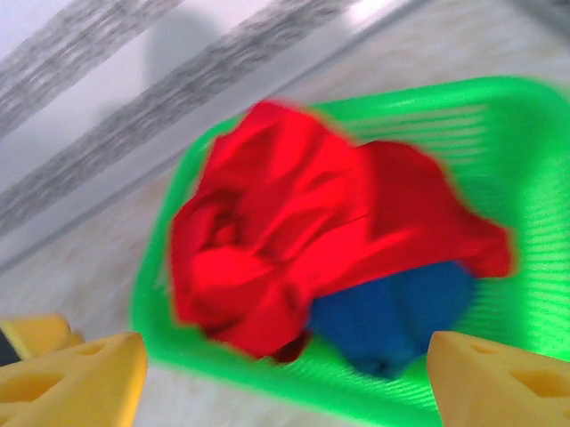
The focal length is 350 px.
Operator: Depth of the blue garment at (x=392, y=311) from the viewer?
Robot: 26 centimeters
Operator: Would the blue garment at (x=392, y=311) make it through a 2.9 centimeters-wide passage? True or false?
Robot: false
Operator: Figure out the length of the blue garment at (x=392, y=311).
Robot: 11 centimeters
